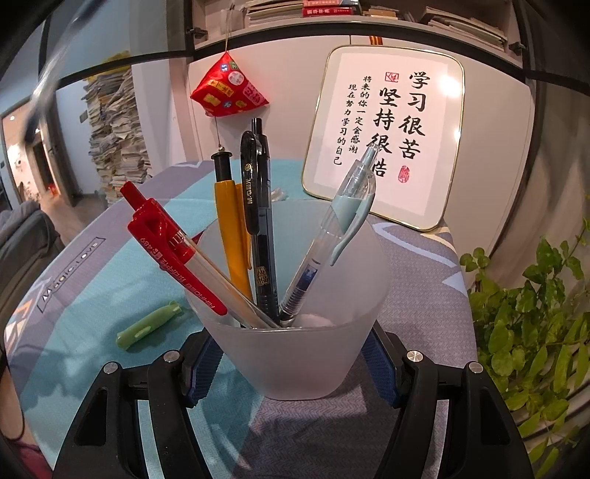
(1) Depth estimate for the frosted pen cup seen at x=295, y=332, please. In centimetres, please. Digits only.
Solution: 6.1
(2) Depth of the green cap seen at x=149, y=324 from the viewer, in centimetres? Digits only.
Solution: 14.9
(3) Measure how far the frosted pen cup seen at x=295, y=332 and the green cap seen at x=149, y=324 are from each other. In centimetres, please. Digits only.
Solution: 14.9
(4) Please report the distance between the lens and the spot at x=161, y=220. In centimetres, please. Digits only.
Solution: 5.9
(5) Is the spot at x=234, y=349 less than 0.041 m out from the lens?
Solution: no
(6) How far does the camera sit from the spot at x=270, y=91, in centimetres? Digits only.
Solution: 51.0
